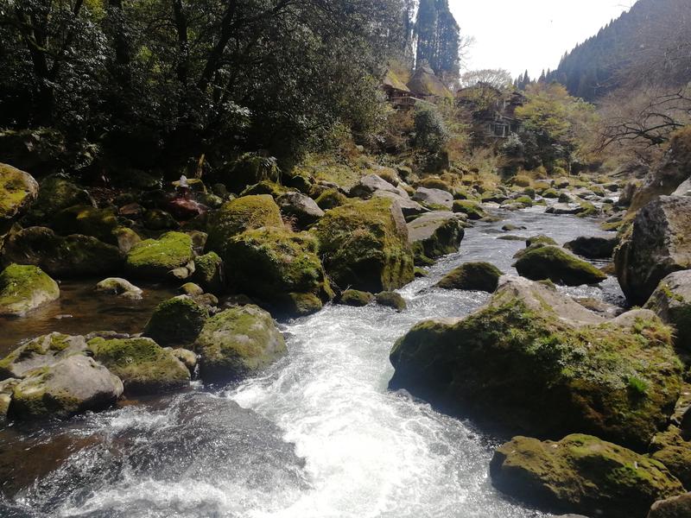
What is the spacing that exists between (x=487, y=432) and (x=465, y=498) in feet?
3.45

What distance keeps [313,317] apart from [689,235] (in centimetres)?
714

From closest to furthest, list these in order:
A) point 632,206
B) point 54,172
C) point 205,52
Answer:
point 54,172 → point 205,52 → point 632,206

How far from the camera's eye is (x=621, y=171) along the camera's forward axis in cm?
4625

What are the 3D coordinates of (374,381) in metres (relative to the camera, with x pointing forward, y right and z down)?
(6.30, 0.40, 1.71)

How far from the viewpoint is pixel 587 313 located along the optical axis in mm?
6078

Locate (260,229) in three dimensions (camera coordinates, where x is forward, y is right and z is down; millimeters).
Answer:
(9977, -1883, -660)

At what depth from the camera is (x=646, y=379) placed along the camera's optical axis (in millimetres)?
4723

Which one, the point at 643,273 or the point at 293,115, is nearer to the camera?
the point at 643,273

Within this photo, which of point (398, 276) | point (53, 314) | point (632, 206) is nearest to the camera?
point (53, 314)

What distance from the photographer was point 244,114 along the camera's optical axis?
13438 mm

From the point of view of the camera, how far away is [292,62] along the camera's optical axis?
46.1 ft

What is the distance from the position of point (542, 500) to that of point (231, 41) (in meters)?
15.8

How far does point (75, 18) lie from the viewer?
10.4 m

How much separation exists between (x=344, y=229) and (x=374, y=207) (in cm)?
99

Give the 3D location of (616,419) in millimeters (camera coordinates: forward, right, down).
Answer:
(4445, 2671, 1580)

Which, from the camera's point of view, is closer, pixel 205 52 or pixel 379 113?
pixel 205 52

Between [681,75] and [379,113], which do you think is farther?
[379,113]

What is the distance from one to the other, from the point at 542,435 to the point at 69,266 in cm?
929

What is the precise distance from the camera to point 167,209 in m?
12.9

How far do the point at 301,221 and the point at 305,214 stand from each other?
227 millimetres

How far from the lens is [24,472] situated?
4.23 meters

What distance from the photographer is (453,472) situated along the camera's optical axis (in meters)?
4.50
